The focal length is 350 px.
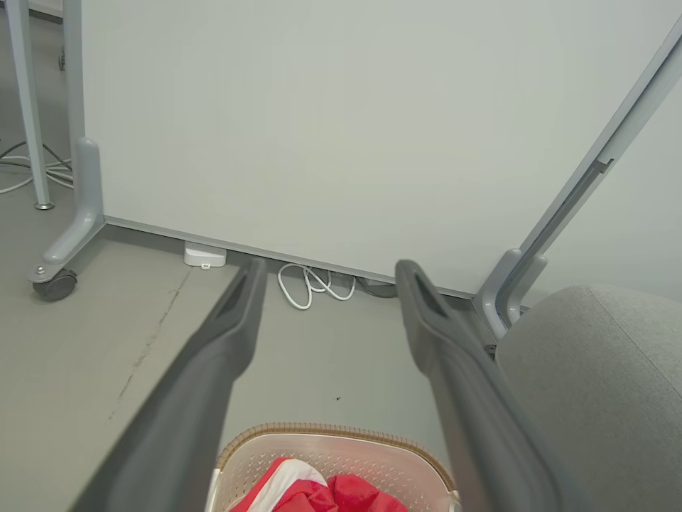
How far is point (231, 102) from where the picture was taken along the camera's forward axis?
60.8cm

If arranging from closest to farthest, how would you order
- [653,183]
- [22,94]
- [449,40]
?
[449,40]
[22,94]
[653,183]

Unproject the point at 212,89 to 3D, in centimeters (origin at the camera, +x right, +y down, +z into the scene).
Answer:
(-22.3, -29.1, 59.3)

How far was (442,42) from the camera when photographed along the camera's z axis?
56.6cm

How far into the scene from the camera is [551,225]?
0.806m

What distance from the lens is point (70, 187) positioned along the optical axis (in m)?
0.884

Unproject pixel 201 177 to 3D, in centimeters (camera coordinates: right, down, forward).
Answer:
(-27.9, -15.8, 68.9)

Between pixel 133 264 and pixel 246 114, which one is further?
pixel 133 264

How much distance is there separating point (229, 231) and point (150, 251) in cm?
19.9

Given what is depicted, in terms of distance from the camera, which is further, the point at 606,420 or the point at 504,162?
the point at 504,162

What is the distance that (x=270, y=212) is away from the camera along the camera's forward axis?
0.745 metres

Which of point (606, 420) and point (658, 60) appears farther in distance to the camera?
point (658, 60)

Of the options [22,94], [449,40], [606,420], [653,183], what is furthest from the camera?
[653,183]

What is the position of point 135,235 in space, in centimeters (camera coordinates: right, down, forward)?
(-48.8, -5.0, 82.0)

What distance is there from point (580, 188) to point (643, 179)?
140 millimetres

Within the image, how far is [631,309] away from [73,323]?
916 millimetres

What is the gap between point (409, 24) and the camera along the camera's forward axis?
54.8 cm

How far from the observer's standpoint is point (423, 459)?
445 mm

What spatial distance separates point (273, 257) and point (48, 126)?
3.276 feet

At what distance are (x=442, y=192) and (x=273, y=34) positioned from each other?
1.439ft

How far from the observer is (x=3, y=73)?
4.312 feet

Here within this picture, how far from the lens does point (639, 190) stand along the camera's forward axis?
75.0 cm

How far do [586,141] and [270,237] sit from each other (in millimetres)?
691
